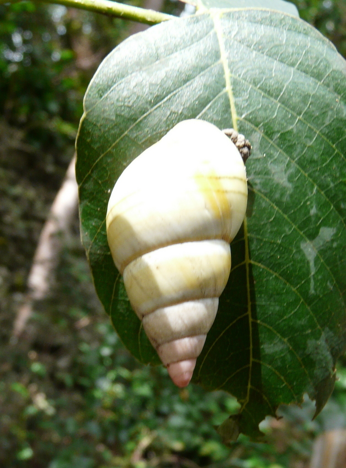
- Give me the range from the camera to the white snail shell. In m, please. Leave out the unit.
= 0.116
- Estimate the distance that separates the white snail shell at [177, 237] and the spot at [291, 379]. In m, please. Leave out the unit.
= 0.045
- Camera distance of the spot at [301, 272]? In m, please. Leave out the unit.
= 0.134
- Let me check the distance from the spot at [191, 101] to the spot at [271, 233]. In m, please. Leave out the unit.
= 0.033
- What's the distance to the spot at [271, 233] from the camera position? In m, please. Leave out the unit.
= 0.134
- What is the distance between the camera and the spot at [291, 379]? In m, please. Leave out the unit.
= 0.137
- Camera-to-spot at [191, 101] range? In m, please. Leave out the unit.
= 0.135
